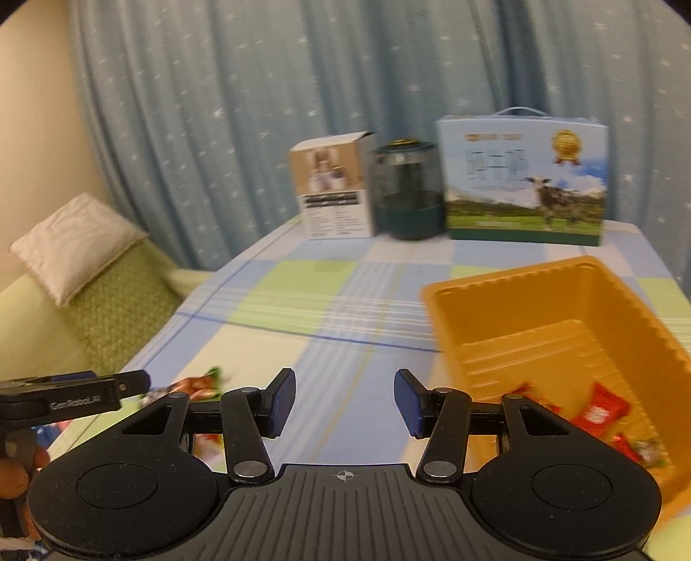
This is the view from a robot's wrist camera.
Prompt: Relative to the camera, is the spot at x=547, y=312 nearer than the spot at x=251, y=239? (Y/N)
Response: Y

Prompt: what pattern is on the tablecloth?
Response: checkered

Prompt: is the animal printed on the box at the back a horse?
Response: no, it's a cow

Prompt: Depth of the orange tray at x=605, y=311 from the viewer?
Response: 25.5 cm

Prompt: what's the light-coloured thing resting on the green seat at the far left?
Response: it's a cushion.

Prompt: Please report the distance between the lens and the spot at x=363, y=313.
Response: 40.5 cm

